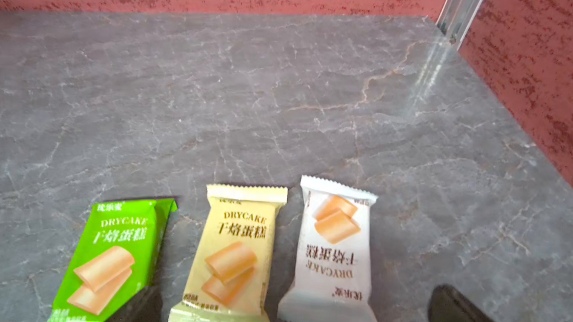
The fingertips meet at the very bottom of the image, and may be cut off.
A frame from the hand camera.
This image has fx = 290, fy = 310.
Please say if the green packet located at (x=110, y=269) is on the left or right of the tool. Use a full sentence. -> To center on the green packet located at (x=110, y=269), the arm must translate left.
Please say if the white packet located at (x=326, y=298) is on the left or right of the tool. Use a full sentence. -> To center on the white packet located at (x=326, y=298), the arm must translate right.
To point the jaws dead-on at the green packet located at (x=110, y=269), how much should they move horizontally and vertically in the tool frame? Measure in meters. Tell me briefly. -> You'd move 0.100 meters to the left and 0.040 meters down.
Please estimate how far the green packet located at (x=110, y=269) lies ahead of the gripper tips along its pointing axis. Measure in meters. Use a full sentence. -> The approach depth from the fingertips to the green packet located at (x=110, y=269) is about 0.047 meters.
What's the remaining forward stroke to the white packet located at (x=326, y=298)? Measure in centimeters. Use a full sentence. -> Along the tool axis, the white packet located at (x=326, y=298) sits beyond the tool tip by 4.1 centimeters.
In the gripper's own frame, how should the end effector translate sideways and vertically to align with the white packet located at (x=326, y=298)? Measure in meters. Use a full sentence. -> The gripper should go 0.018 meters to the right and 0.052 meters down.
